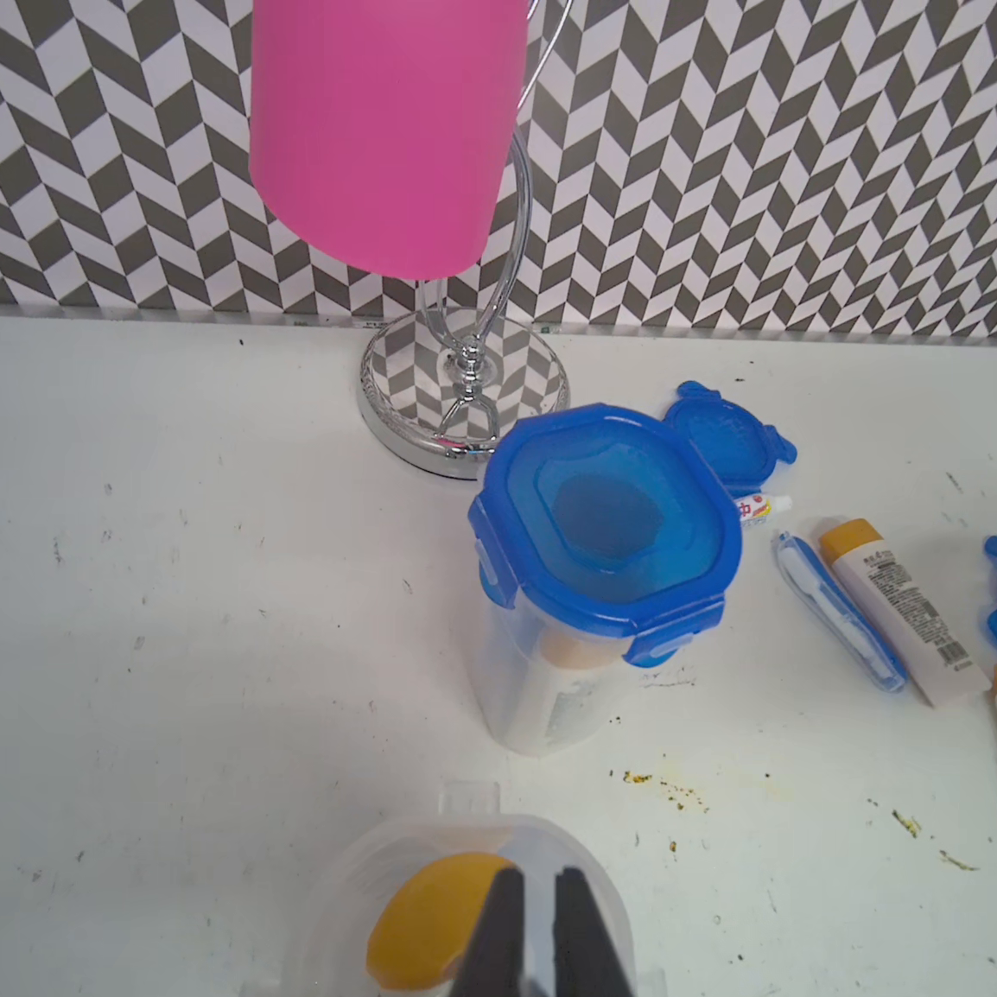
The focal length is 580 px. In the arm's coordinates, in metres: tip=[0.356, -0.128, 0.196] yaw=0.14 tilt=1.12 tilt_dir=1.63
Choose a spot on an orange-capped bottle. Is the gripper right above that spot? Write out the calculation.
Orange-capped bottle: at (433, 925)
Going straight down, the gripper lands at: (449, 968)
Error right in the picture ≈ -0.012 m
Error up in the picture ≈ -0.001 m
Picture right, in the arm's axes = (cos(yaw), sin(yaw)) = (cos(0.14), sin(0.14)) = (0.990, 0.140)
Picture up, in the arm's axes = (-sin(yaw), cos(yaw)) = (-0.140, 0.990)
Move = error right × picture right + error up × picture up = -0.012 × (0.990, 0.140) + (-0.001) × (-0.140, 0.990) = (-0.012, -0.003) m
Goal = tip + move = (0.356, -0.128) + (-0.012, -0.003) = (0.344, -0.131) m
Length of the move = √((-0.012)² + (-0.003)²) = 0.012 m
Lined up (within 0.02 m)? 0.012 < 0.02, so yes
